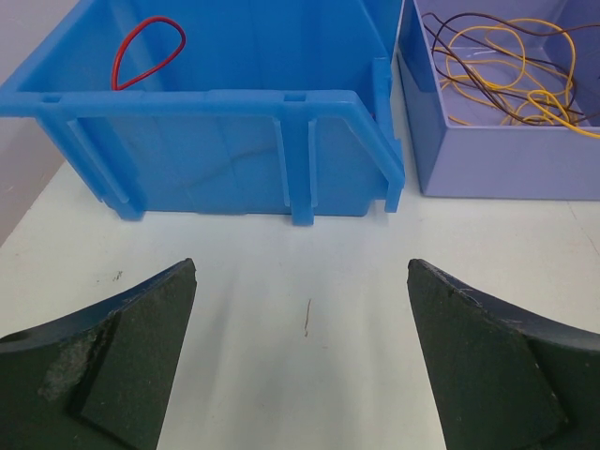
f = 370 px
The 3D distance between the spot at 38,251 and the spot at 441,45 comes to 0.444 m.
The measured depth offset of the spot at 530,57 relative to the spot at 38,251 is 0.122 m.
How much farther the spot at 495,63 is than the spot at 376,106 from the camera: 0.123 m.
